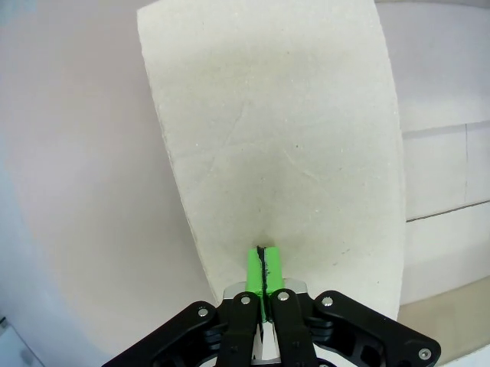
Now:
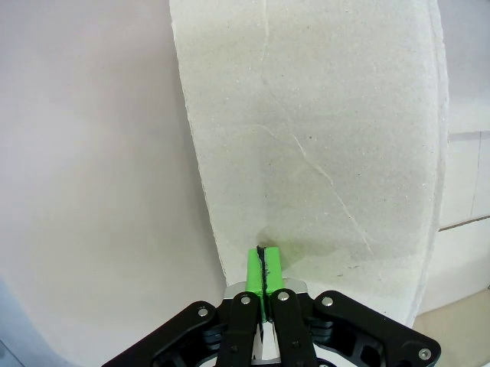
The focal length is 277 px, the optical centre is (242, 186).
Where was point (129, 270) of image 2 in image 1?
[168, 256]
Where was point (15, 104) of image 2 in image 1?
[70, 119]
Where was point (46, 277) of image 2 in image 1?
[92, 268]
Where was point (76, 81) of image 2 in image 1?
[125, 101]
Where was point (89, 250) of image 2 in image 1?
[135, 240]
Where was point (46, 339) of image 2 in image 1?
[85, 330]
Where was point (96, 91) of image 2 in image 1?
[142, 109]
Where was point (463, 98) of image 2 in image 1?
[443, 96]
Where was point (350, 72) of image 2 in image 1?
[326, 87]
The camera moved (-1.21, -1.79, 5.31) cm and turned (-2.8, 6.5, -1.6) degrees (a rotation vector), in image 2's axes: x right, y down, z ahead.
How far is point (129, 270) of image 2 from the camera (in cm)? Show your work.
In image 1: (168, 256)
Lens distortion: too large to triangulate
Estimated depth ≈ 24.5 cm
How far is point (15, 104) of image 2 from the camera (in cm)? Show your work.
In image 1: (70, 119)
Lens distortion: too large to triangulate
Estimated depth ≈ 18.7 cm
